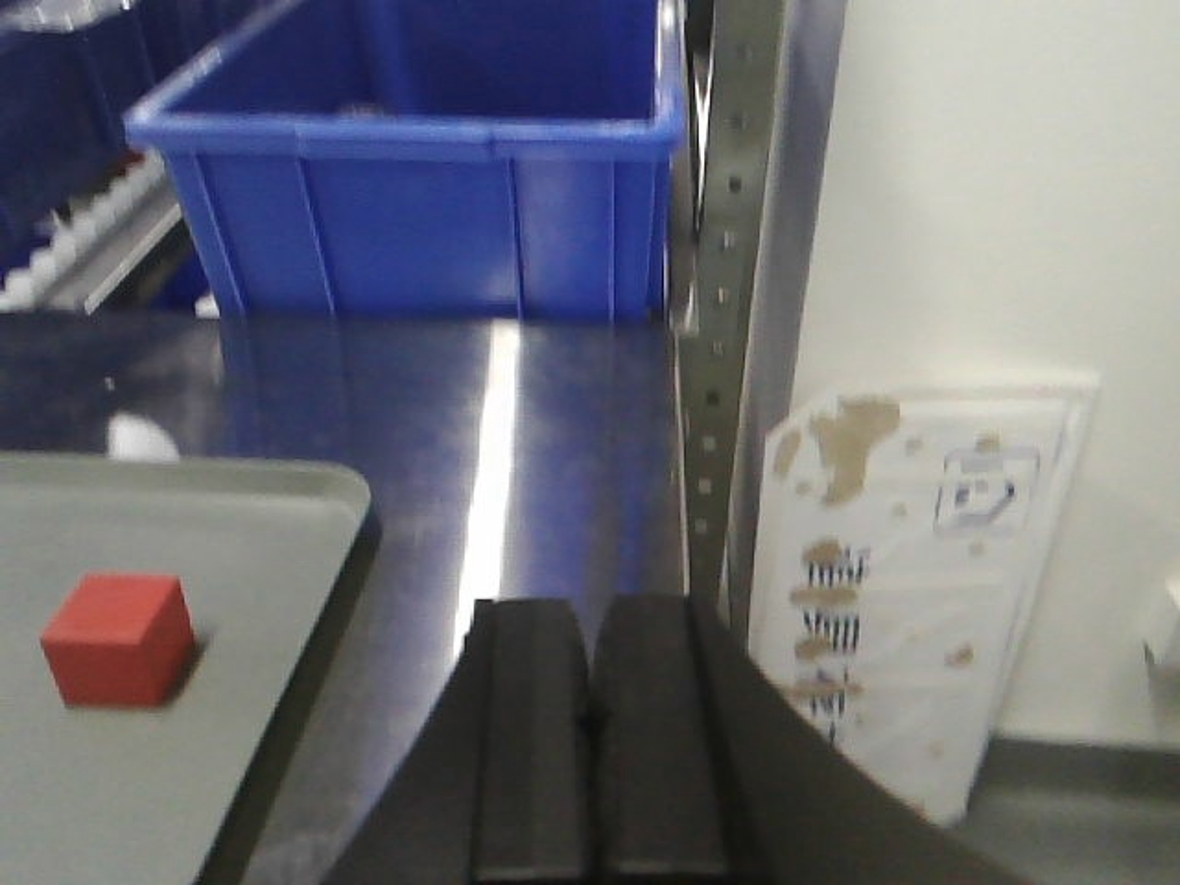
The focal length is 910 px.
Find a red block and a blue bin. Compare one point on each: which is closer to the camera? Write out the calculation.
Red block: pixel (117, 644), depth ≈ 31.9 cm
Blue bin: pixel (388, 157), depth ≈ 56.0 cm
Depths: 31.9 < 56.0
Closer: red block
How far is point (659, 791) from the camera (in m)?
0.081
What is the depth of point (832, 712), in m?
1.048
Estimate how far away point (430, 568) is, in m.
0.407
